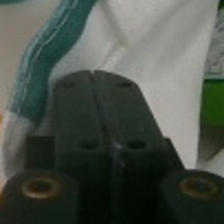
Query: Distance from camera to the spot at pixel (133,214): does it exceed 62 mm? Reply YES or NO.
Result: YES
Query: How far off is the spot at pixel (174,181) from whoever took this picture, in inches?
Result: 3.0 in
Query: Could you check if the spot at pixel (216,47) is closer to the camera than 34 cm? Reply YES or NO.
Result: YES
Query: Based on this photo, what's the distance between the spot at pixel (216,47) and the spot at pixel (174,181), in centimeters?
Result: 11.8 cm
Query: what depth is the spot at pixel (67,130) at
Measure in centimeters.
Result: 8.6 cm
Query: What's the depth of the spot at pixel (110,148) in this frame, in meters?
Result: 0.082 m
